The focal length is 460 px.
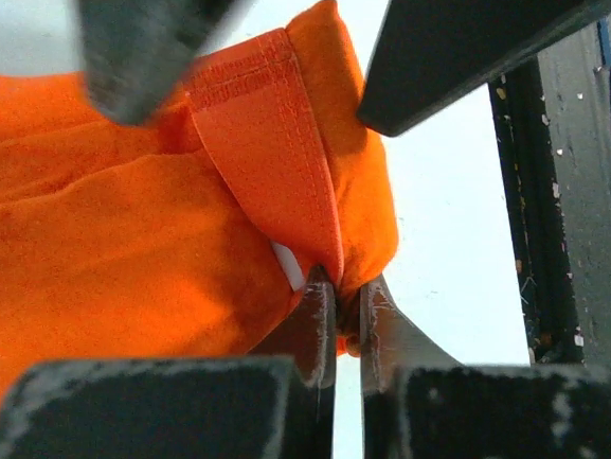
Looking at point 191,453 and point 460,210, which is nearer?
point 191,453

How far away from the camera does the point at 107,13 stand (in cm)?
6.1

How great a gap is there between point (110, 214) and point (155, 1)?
3.42 inches

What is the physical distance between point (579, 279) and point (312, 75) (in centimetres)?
18.3

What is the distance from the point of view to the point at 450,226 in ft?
0.628

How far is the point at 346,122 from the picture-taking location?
0.388 feet

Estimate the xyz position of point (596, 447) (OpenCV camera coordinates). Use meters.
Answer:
(0.020, 0.015, 0.029)

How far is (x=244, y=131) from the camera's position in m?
0.120

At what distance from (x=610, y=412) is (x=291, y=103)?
3.93 inches

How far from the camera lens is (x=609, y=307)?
223mm

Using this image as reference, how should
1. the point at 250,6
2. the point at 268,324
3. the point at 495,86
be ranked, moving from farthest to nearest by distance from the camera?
the point at 495,86 > the point at 250,6 > the point at 268,324

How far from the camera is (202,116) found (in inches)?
4.71

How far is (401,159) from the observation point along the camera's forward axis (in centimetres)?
18.5

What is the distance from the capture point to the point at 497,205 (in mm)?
203

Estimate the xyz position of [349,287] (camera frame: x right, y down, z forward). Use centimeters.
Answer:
(1.2, 1.6, 12.4)

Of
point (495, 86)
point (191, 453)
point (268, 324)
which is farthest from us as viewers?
point (495, 86)

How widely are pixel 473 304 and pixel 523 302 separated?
0.038 meters

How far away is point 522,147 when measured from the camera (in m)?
0.219

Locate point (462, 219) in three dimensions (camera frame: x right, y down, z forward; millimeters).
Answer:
(69, -4, 194)

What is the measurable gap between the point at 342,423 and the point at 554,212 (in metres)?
0.185

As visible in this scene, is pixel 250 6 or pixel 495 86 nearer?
pixel 250 6

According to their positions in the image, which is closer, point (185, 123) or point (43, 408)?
point (43, 408)

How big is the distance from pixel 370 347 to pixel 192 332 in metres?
0.064
